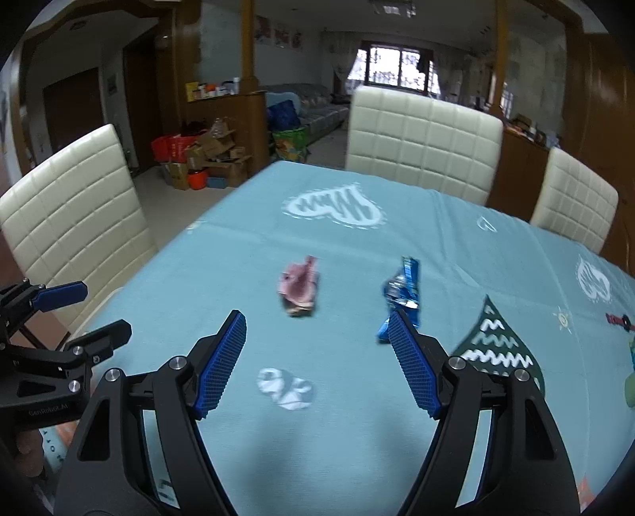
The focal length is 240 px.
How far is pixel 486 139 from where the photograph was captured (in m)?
0.433

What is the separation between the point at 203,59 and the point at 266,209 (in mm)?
2619

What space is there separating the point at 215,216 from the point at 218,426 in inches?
12.40

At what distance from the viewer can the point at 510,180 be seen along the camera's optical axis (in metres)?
1.353

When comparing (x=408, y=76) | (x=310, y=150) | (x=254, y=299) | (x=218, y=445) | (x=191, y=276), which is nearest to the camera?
(x=218, y=445)

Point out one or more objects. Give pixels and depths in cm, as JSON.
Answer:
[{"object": "pink wrapper", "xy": [298, 286], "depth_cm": 24.5}, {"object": "blue foil wrapper", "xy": [401, 295], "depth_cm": 22.9}]

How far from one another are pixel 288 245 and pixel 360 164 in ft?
1.248

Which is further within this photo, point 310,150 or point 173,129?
point 310,150

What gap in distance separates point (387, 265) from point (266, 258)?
0.493 ft

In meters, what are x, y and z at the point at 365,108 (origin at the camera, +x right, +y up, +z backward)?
(0.119, 0.357, -0.512)

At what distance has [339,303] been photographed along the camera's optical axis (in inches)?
9.87

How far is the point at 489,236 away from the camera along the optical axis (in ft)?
1.156

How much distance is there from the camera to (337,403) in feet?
0.562

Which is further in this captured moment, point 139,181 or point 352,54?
point 352,54

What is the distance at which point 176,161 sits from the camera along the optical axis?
1.993 meters

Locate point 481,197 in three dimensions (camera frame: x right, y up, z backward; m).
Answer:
(0.416, 0.145, -0.508)

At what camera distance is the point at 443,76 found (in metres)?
3.606

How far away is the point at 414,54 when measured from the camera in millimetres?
3659
